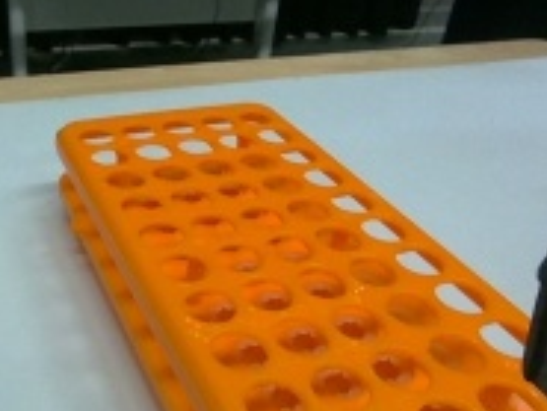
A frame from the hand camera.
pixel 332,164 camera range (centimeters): 32
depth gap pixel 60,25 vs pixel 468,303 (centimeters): 151
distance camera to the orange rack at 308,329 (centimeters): 22
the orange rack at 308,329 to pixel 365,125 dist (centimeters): 30
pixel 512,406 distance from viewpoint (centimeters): 21
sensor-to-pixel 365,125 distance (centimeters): 50
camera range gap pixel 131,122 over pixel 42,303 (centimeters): 6
